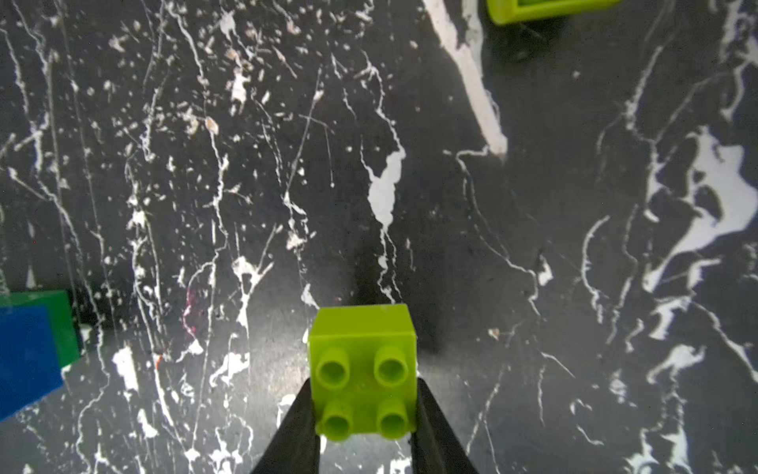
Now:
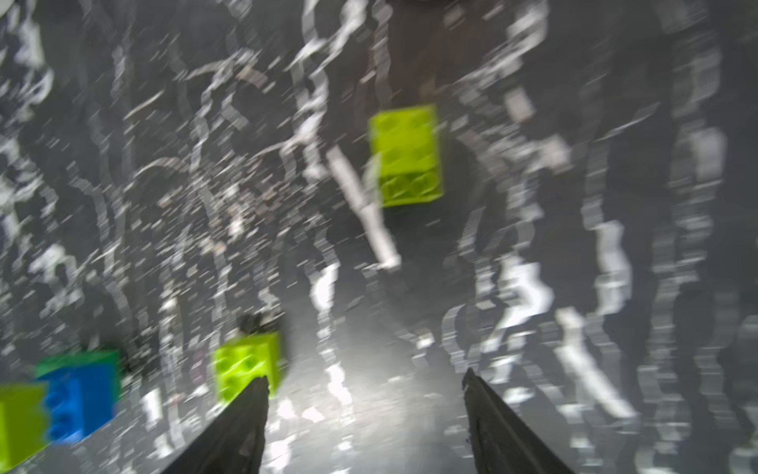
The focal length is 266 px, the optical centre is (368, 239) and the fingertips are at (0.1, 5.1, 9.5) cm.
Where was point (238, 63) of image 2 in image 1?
out of view
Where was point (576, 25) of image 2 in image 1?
out of view
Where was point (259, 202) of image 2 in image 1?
[271, 46]
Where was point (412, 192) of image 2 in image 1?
out of view
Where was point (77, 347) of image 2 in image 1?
[5, 288]
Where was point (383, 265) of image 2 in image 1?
[481, 151]
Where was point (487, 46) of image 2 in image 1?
out of view
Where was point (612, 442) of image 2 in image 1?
out of view
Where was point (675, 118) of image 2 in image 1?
out of view
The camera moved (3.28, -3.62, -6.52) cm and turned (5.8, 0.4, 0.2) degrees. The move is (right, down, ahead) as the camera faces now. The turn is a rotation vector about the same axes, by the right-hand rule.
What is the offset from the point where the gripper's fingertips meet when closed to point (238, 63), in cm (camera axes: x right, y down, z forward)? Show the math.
Match in image 1: out of view, so can't triangulate
Estimated depth ≈ 17.2 cm
Right of the camera ≈ -8.4 cm
Down from the camera ≈ -10.7 cm
From the fingertips = (right, down, depth) − fingertips = (-8.4, -10.7, 17.2) − (0.1, 5.1, 9.5) = (-8.5, -15.8, 7.7) cm
Would closing now pinch that exact spot? no
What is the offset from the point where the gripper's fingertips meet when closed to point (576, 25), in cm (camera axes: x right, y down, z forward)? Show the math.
Match in image 1: out of view, so can't triangulate
Estimated depth ≈ 16.2 cm
Right of the camera ≈ 12.7 cm
Down from the camera ≈ -12.2 cm
From the fingertips = (right, down, depth) − fingertips = (12.7, -12.2, 16.2) − (0.1, 5.1, 9.5) = (12.6, -17.3, 6.7) cm
Would closing now pinch that exact spot? no
